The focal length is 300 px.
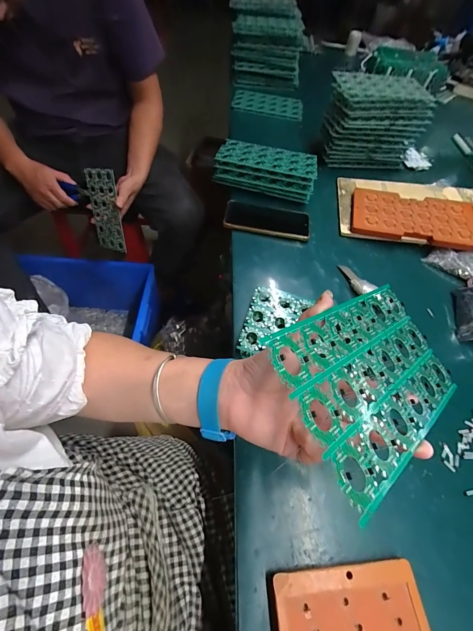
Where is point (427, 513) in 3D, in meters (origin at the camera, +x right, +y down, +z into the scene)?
(0.222, 0.230, 0.346)

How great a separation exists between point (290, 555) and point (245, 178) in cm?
62.7

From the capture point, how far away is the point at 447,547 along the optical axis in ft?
1.072

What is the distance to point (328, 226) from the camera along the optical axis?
617 mm

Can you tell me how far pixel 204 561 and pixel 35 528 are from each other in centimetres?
26.3

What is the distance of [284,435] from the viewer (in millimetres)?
255

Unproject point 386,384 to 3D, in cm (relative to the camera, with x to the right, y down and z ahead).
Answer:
(12.1, 5.6, 23.9)

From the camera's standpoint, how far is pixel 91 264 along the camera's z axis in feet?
3.472

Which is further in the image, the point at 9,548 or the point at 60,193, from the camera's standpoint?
the point at 60,193

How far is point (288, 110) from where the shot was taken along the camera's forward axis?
3.065ft

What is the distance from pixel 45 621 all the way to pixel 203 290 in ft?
3.750

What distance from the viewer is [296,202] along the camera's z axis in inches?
25.15

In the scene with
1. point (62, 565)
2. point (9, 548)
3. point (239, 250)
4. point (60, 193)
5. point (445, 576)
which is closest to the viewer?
point (9, 548)

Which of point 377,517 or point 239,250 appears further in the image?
point 239,250

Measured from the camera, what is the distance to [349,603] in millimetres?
279

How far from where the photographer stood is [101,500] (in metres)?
0.248

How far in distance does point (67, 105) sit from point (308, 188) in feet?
2.312

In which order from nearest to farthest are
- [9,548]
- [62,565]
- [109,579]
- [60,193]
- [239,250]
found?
1. [9,548]
2. [62,565]
3. [109,579]
4. [239,250]
5. [60,193]

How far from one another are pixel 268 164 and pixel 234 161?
7.1cm

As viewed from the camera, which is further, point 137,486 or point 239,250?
point 239,250

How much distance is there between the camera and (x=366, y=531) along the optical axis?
0.327m

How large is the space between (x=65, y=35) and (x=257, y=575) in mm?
1086

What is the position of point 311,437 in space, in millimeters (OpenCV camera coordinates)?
(59, 96, 234)
